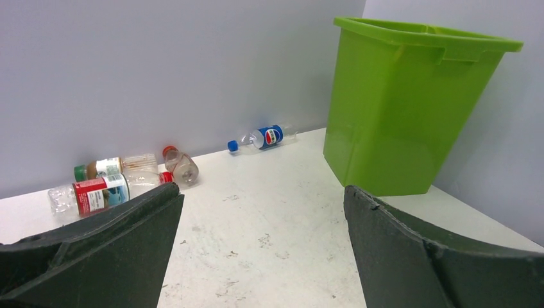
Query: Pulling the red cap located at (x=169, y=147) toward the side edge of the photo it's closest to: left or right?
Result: left
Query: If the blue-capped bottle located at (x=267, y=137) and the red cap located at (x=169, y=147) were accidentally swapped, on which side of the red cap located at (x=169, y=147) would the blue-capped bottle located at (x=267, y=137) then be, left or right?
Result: left
